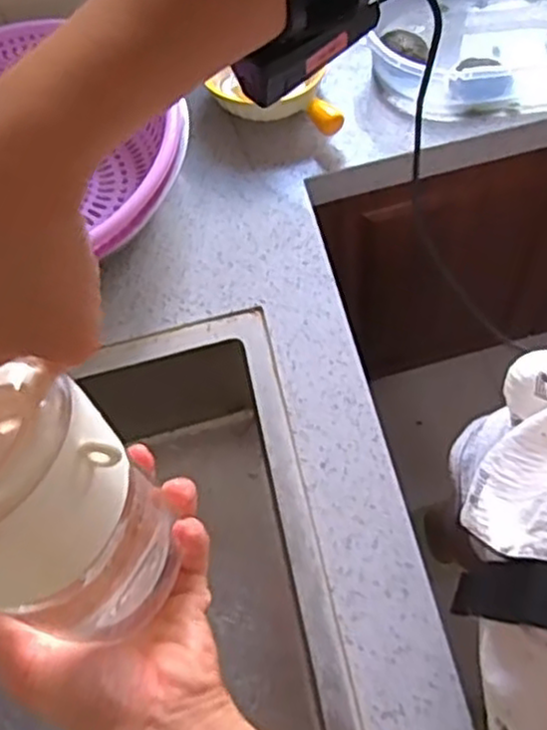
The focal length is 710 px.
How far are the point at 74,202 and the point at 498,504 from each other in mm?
348

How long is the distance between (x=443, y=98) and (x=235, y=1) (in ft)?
1.827

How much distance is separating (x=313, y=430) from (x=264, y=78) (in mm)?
396

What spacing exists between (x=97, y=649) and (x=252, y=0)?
31.5 cm

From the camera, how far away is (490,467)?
0.497 metres

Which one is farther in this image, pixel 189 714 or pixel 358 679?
pixel 358 679

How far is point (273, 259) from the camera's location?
2.314 feet

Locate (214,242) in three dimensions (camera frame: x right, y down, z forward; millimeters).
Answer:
(-59, -128, 718)

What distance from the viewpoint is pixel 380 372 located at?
1284 millimetres

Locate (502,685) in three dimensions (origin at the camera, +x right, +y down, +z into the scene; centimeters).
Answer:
(13.3, 17.4, 46.4)

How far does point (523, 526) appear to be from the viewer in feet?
1.491

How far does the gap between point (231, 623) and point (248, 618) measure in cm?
1.7

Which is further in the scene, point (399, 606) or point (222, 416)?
point (222, 416)

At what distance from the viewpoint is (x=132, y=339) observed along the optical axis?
0.690 meters

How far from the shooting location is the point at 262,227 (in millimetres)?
720

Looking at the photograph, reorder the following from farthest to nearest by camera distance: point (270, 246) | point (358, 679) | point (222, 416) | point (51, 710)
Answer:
point (222, 416) > point (270, 246) > point (358, 679) > point (51, 710)

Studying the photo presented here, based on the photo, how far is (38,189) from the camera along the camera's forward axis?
23.5 cm

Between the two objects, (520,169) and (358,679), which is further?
(520,169)

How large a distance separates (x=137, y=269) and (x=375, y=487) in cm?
30.4

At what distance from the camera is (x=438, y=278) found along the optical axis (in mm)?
1052

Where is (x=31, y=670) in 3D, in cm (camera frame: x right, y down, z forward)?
(-11.1, 13.3, 38.2)

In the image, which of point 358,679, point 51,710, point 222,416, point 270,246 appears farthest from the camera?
point 222,416

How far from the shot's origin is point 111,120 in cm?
23.3
